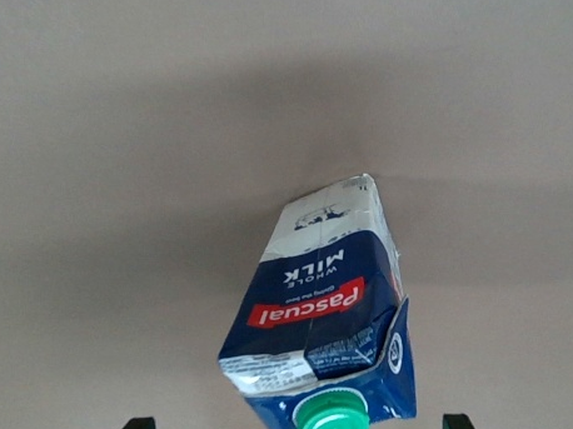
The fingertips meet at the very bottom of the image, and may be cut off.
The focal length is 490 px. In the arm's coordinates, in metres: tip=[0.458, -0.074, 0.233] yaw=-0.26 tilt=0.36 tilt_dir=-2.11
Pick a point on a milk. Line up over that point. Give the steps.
Milk: pixel (323, 327)
Spot straight below the gripper: (314, 349)
Offset right in the picture ≈ 0.002 m
Offset up in the picture ≈ 0.003 m
Picture right, in the arm's axes = (cos(yaw), sin(yaw)) = (cos(-0.26), sin(-0.26)) = (0.966, -0.257)
Picture up, in the arm's axes = (-sin(yaw), cos(yaw)) = (0.257, 0.966)
Move = offset right × picture right + offset up × picture up = 0.002 × (0.966, -0.257) + 0.003 × (0.257, 0.966) = (0.003, 0.002) m
Target = tip + move = (0.458, -0.074) + (0.003, 0.002) = (0.461, -0.072) m
Length of the move = √(0.003² + 0.002²) = 0.004 m
Lined up already (within 0.02 m)? 0.004 < 0.02, so yes
